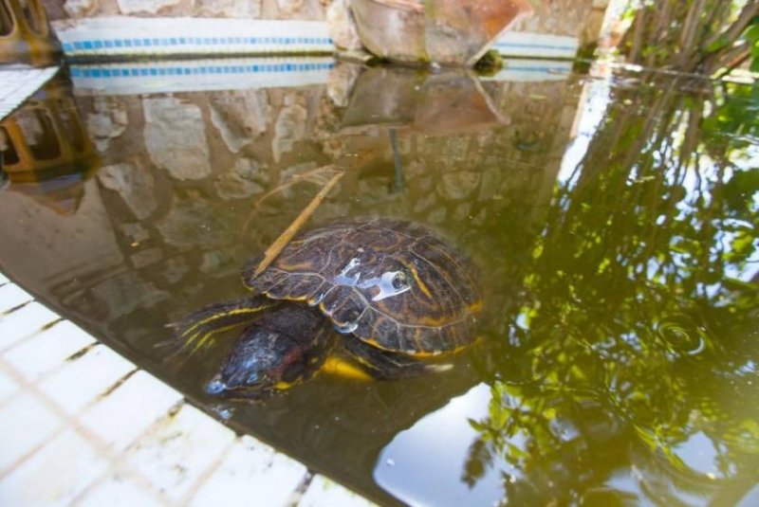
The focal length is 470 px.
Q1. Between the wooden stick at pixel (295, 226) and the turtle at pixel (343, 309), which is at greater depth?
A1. The wooden stick

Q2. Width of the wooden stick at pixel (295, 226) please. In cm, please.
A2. 0.9 centimetres

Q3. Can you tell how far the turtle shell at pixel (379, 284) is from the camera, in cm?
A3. 34.9 centimetres

